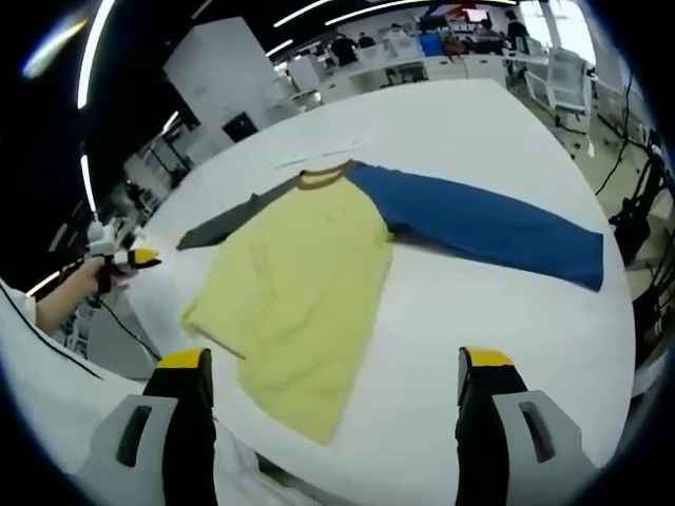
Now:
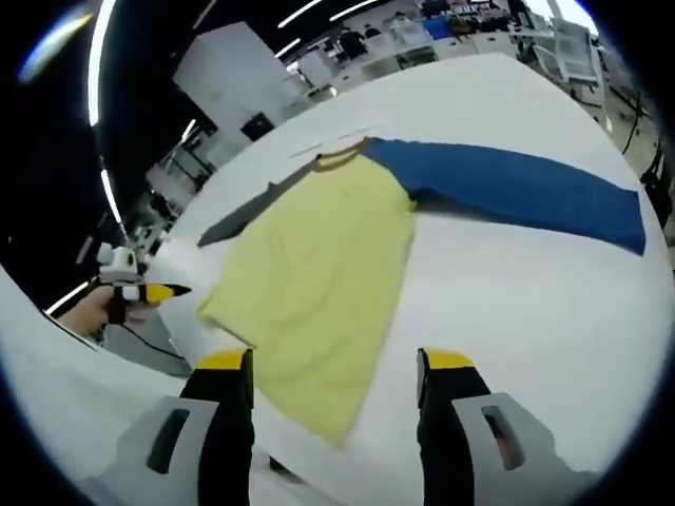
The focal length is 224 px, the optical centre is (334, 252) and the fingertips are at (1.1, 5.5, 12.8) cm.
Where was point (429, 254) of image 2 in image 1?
[403, 283]
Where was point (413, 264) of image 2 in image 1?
[389, 290]
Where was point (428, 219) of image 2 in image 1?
[404, 251]
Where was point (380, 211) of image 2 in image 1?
[360, 238]
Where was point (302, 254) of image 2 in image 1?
[286, 272]
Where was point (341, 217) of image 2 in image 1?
[323, 240]
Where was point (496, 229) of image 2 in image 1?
[466, 265]
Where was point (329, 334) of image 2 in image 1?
[313, 348]
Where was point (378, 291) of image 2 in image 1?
[357, 313]
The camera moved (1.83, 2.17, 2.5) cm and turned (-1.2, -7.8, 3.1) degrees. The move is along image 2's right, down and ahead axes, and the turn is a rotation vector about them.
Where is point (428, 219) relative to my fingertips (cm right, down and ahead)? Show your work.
Match in image 1: (404, 251)
Lens distortion: too large to triangulate
Depth by eye ≈ 21.2 cm
Right of the camera ≈ 9.6 cm
Down from the camera ≈ -3.4 cm
Offset = (right, down, depth) − fingertips = (9.6, -3.4, 21.2) − (1.1, 5.5, 12.8) = (8.5, -8.9, 8.4) cm
Would the fingertips close on that exact spot? no
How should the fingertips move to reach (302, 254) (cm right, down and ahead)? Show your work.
Match in image 1: (286, 272)
Lens distortion: small
Corrected for the turn = (286, 272) rotated by (1.2, 7.8, -3.1) degrees = (318, 269)
Parallax in x = 318 − 302 = 16 px
Pixels from centre = 318 − 334 = -16 px
Depth = (focal length × move right − pixels from centre × move ahead) / parallax = (224 × 1.83 − (-16) × 2.5) / 16 = (409.92 − (-40)) / 16 = 449.92 / 16 = 28.1 cm
Right of the camera = (x − centre x) × depth / focal length = (302 − 334) × 28.1 / 224 = -4.0 cm
Down from the camera = (y − centre y) × depth / focal length = (254 − 252) × 28.1 / 224 = 0.3 cm
Offset = (right, down, depth) − fingertips = (-4.0, 0.3, 28.1) − (1.1, 5.5, 12.8) = (-5.1, -5.2, 15.3) cm
Would the fingertips close on that exact spot? no
